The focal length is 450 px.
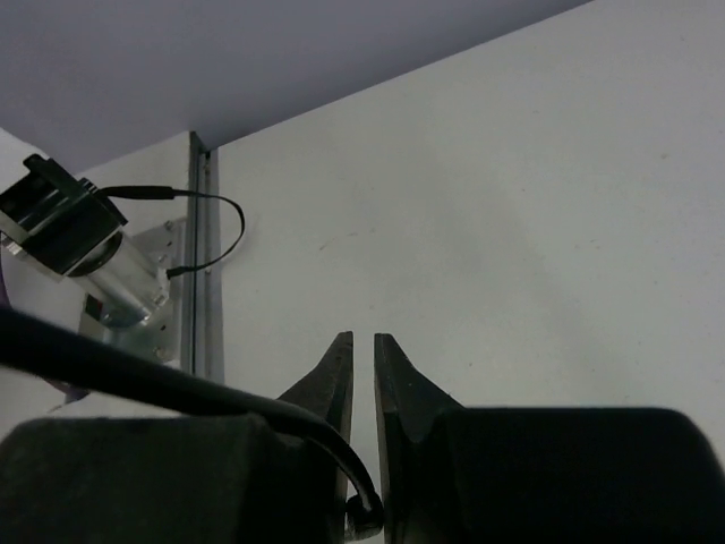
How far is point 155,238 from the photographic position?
20.36 inches

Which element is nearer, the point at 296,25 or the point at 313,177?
the point at 313,177

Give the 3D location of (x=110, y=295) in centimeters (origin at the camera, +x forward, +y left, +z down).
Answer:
(42.2, 24.6, 1.9)

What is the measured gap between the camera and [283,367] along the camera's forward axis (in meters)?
0.388

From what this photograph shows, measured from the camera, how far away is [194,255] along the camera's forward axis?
501mm

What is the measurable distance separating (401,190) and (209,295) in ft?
0.757

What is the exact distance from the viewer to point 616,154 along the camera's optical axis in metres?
0.431

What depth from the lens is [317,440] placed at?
6.6cm

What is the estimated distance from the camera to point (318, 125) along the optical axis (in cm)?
59.4

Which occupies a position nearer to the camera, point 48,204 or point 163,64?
point 48,204

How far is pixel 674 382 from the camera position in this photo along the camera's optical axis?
0.300 metres

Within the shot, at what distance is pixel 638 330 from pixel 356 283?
0.233 metres

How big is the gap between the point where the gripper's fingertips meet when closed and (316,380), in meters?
0.048

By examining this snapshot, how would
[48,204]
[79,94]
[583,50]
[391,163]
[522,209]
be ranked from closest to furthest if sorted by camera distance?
[48,204]
[522,209]
[391,163]
[583,50]
[79,94]

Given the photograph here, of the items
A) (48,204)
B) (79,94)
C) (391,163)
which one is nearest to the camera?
(48,204)

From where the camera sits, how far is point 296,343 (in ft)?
1.310

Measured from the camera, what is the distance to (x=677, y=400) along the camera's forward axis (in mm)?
293

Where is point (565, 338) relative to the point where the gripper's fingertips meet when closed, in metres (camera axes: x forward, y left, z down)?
(0.189, -0.153, 0.025)

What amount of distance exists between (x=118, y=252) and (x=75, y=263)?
0.040 metres

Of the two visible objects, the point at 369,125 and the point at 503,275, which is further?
the point at 369,125

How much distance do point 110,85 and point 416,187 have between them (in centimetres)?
43.5

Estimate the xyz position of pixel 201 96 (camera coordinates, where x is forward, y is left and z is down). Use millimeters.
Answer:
(617, 233, -248)

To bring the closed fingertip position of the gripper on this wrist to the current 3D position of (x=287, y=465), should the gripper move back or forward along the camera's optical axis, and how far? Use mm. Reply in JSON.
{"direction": "back", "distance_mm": 105}

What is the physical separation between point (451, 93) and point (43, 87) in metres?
0.524

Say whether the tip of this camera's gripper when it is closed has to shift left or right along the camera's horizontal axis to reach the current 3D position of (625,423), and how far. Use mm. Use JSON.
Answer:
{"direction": "right", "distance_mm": 22}

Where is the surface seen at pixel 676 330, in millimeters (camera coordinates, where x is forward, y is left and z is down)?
(319, -223, 40)

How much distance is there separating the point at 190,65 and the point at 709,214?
0.606m
